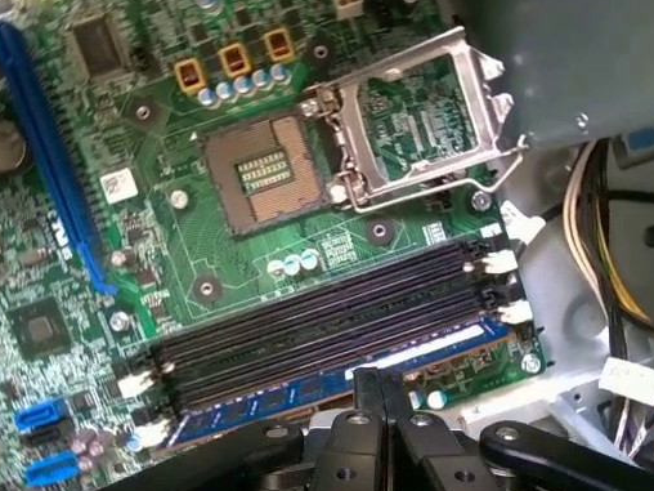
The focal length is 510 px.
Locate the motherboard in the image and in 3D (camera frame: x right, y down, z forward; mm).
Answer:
(121, 163), at (-83, -33, 207)

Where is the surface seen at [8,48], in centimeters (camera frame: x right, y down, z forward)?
(-12.1, -7.5, 19.5)

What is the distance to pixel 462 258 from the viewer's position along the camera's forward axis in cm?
20.3

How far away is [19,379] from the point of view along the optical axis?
217 mm

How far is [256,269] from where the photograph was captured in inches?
8.30

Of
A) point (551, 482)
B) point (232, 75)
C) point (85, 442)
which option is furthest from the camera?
point (85, 442)

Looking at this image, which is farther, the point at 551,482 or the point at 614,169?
the point at 614,169

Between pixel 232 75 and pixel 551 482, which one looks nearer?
pixel 551 482

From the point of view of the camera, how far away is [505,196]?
215mm

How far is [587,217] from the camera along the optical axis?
20.5 centimetres

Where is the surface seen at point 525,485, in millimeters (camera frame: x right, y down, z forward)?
(40, 48, 101)

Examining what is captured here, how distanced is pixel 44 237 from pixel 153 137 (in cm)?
6.2

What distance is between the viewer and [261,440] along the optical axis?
0.351ft

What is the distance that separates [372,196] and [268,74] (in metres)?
0.06

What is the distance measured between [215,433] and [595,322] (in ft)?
0.55

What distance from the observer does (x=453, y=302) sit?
205 mm

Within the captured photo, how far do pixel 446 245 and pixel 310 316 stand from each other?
0.202ft

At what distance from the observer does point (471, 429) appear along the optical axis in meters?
0.22
